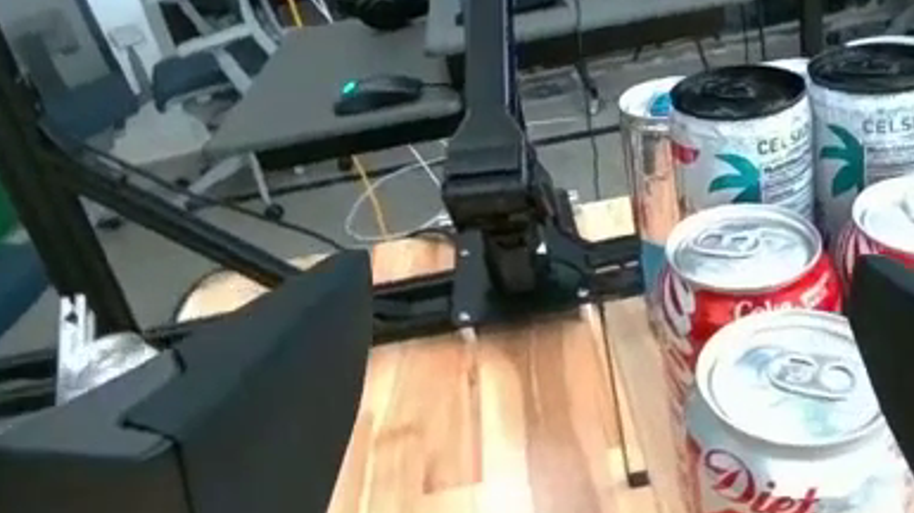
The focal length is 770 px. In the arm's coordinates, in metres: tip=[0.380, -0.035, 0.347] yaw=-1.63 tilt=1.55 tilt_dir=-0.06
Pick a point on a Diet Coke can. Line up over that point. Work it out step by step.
Diet Coke can: pixel (805, 438)
Spot straight below the gripper: below the image
Gap right in the image ≈ 0.039 m
Gap up in the image ≈ 0.056 m
Image right, in the arm's axes = (cos(yaw), sin(yaw)) = (cos(-1.63), sin(-1.63)) = (-0.059, -0.998)
Image up, in the arm's axes = (-sin(yaw), cos(yaw)) = (0.998, -0.059)
Move = gap right · image right + gap up · image up = 0.039 · (-0.059, -0.998) + 0.056 · (0.998, -0.059) = (0.054, -0.042) m
New position = tip + move = (0.380, -0.035) + (0.054, -0.042) = (0.434, -0.077) m
Length of the move = √(0.054² + (-0.042)²) = 0.068 m
Lined up to begin with (within 0.02 m)? 0.068 ≥ 0.02, so no
